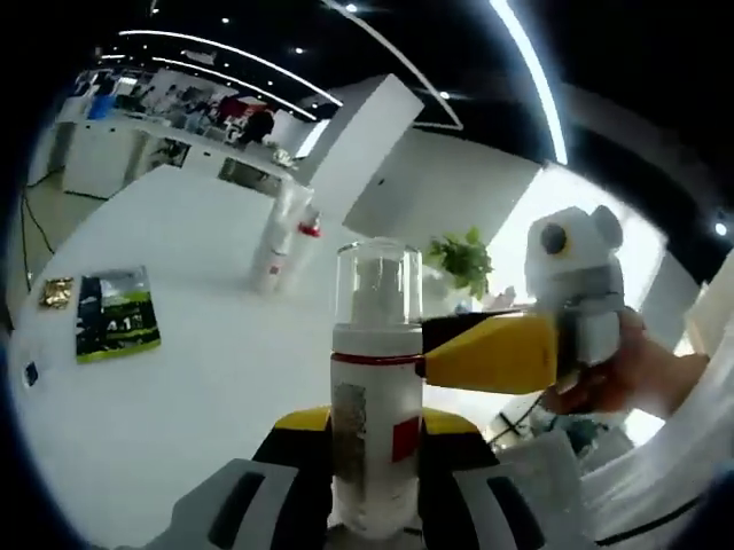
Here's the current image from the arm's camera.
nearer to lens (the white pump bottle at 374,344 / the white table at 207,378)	The white pump bottle.
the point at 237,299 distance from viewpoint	32.5 cm.
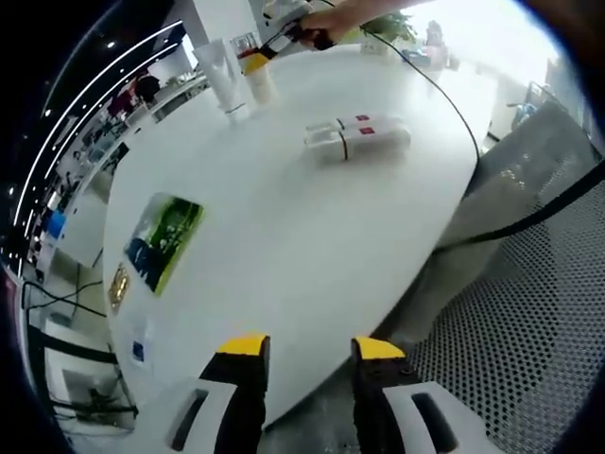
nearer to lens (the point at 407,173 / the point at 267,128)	The point at 407,173.
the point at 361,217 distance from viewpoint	17.0 cm.
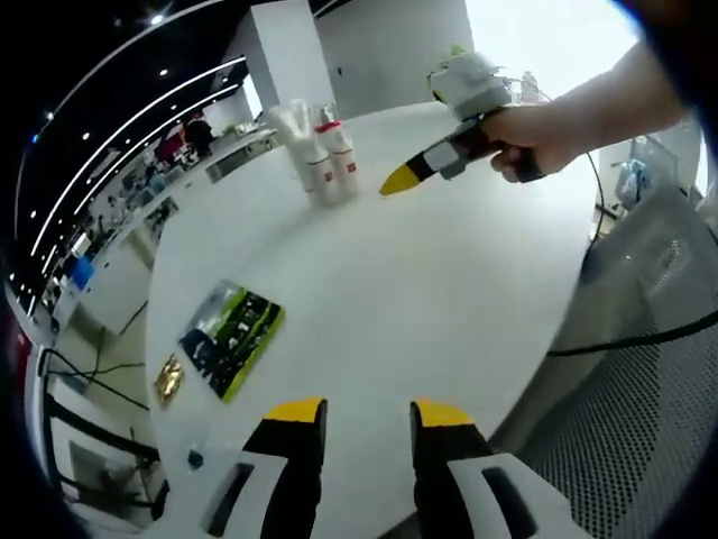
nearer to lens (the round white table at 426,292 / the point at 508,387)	The point at 508,387.
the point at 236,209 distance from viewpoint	47.2 cm.
